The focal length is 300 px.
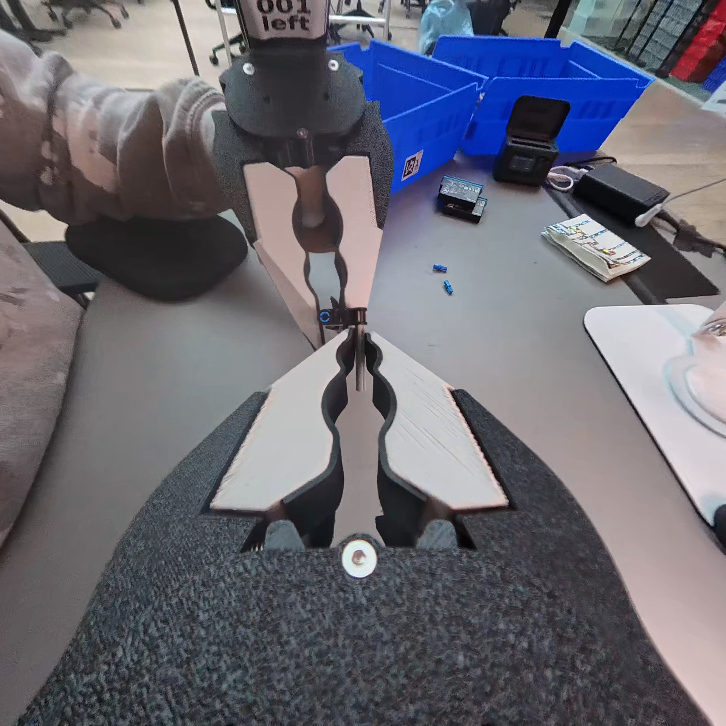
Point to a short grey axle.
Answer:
(359, 365)

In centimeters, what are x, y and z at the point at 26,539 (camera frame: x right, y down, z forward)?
(-20.8, 10.9, 18.8)

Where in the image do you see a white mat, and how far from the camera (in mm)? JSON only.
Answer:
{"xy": [648, 373], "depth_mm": 287}

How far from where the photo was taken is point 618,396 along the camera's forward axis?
0.906 feet

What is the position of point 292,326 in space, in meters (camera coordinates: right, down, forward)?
(-0.067, -0.035, 0.293)

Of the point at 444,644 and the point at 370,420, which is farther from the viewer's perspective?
the point at 370,420

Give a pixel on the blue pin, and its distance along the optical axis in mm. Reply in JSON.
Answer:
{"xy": [324, 315], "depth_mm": 155}

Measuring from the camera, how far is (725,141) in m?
2.49

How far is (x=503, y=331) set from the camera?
0.31 m

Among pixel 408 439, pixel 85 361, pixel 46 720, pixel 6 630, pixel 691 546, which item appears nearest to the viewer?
pixel 46 720

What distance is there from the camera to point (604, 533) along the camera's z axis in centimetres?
21.4

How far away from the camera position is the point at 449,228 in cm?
39.7

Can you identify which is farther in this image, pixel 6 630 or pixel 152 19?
pixel 152 19

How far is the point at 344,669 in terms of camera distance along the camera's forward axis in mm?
40

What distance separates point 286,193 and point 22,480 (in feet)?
0.77

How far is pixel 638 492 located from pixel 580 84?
1.841 ft

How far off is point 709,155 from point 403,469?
12.485 feet

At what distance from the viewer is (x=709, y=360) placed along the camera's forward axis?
295 millimetres

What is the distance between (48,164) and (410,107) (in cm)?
49.0

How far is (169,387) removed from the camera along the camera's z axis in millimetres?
250
